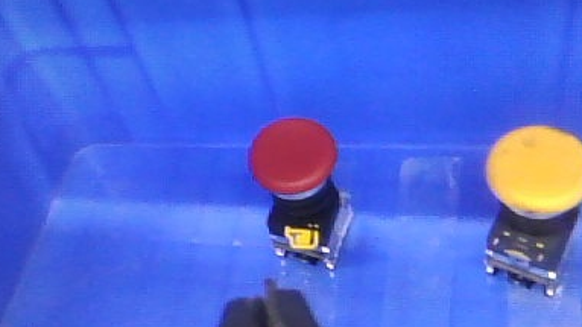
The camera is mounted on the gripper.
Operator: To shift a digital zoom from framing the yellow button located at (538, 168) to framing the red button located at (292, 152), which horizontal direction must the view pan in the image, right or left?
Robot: left
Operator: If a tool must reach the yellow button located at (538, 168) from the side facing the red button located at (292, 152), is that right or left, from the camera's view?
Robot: left
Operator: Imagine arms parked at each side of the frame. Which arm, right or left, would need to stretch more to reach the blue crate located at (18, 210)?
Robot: right
